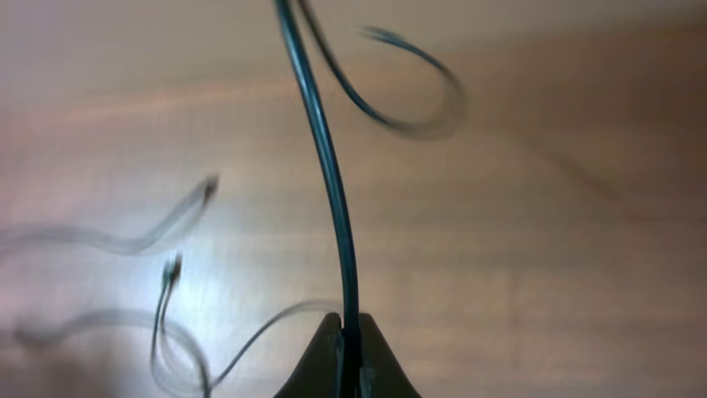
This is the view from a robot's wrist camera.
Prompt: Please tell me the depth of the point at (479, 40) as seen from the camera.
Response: The camera sees the point at (479, 40) at a depth of 44.5 centimetres.

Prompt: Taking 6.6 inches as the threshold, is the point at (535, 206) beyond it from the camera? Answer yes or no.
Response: Yes

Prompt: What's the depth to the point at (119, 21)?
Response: Along the camera's viewing axis, the point at (119, 21) is 44.1 centimetres out.

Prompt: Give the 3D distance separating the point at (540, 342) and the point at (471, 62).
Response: The distance from the point at (540, 342) to the point at (471, 62) is 31.8 centimetres.

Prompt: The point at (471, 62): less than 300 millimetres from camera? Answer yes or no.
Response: No

